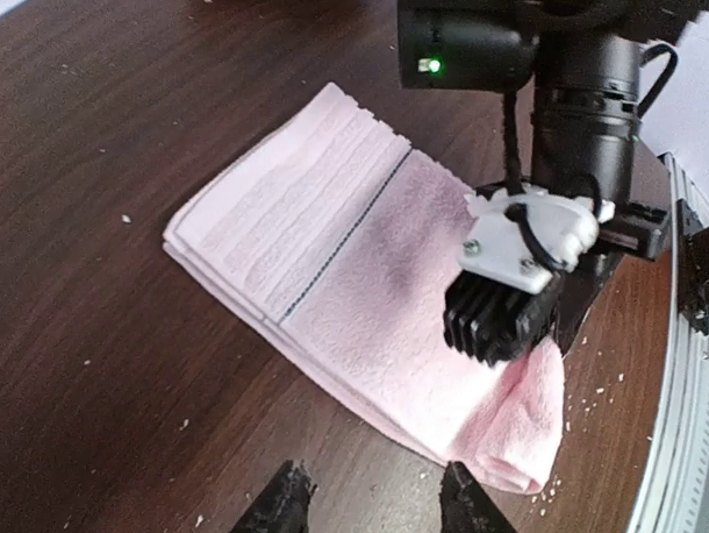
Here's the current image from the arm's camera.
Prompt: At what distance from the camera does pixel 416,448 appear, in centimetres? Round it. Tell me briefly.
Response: The distance between the lens and pixel 416,448 is 19 centimetres.

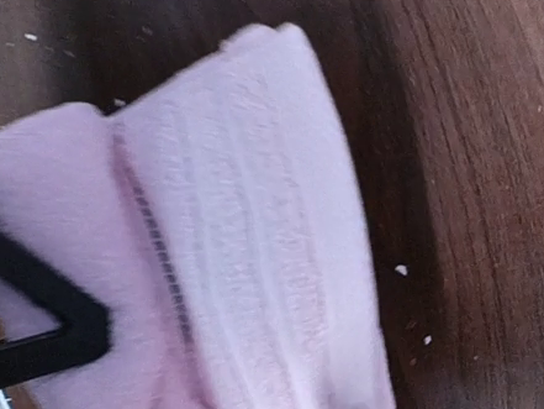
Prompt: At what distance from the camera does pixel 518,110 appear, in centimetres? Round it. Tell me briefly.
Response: The distance between the lens and pixel 518,110 is 9 centimetres.

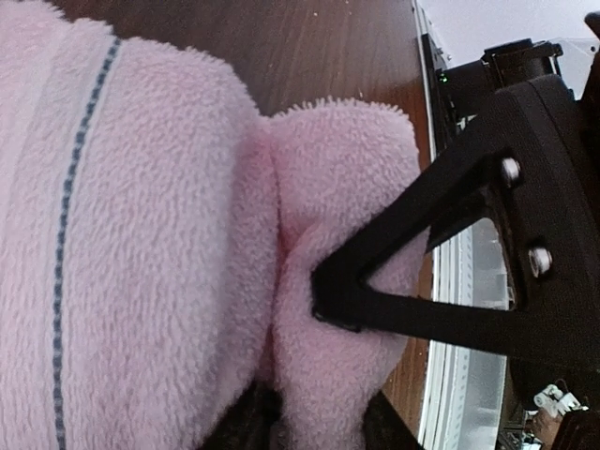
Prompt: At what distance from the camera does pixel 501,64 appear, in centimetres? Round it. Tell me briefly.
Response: The distance between the lens and pixel 501,64 is 25 centimetres.

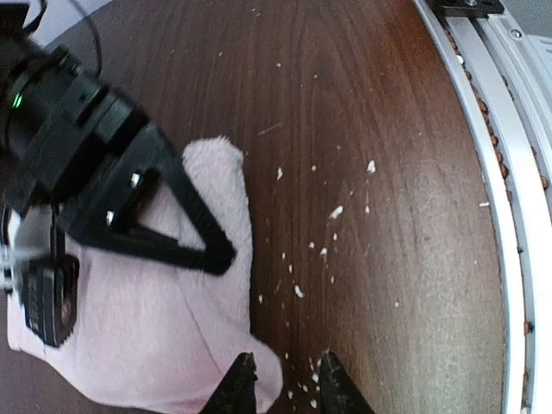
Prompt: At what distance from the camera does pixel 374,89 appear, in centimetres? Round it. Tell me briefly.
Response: The distance between the lens and pixel 374,89 is 17 centimetres.

